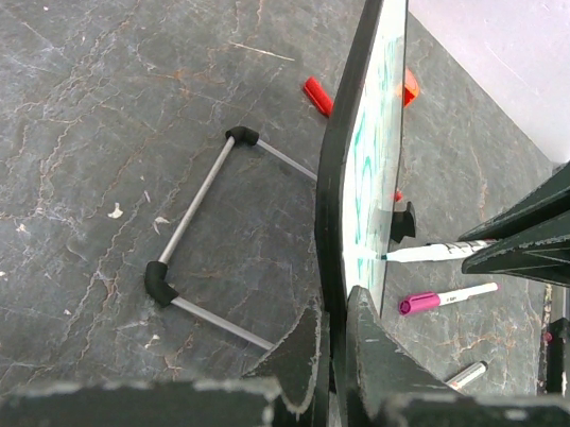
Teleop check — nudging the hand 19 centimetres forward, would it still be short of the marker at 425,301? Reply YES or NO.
NO
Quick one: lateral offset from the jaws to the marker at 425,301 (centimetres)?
right: 6.5
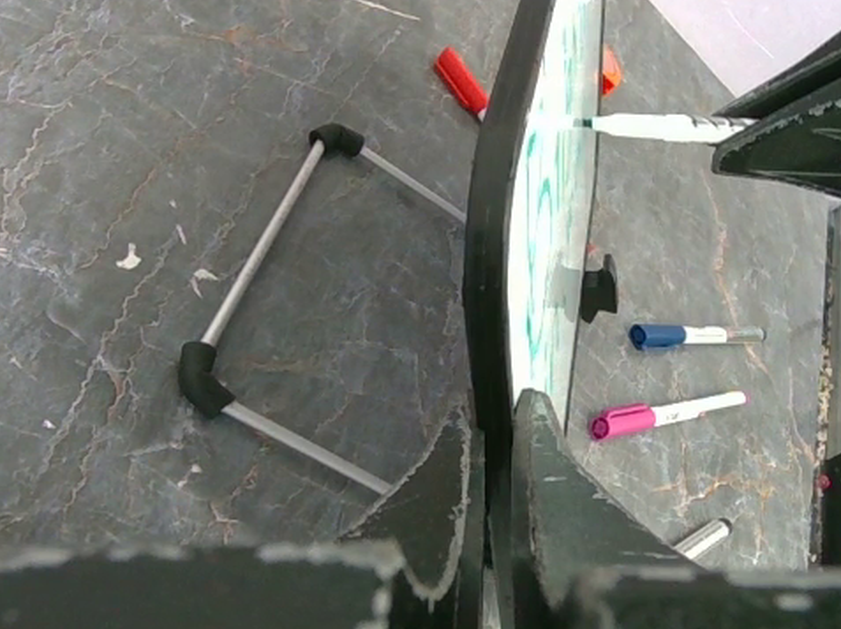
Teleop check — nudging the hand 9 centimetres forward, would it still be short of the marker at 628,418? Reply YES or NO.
YES
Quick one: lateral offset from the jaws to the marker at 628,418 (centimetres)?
right: 5.9
